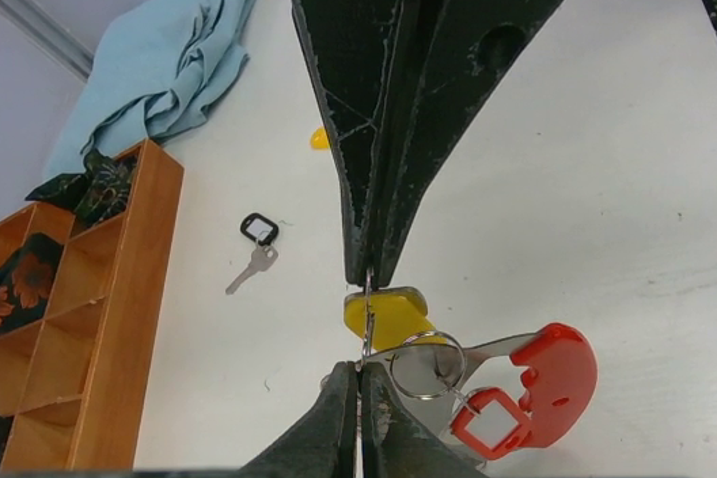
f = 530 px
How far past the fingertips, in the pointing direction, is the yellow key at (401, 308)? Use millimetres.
About 13 millimetres, forward only.

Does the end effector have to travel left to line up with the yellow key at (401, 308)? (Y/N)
N

